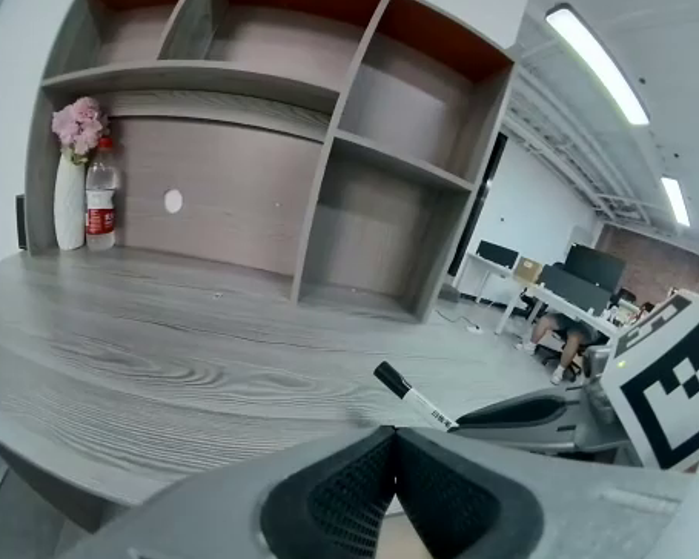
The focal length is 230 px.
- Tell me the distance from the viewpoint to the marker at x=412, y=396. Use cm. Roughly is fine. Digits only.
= 18
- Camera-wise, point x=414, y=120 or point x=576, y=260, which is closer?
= point x=414, y=120
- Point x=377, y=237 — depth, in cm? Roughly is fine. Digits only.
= 51
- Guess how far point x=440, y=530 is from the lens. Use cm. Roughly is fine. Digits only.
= 5
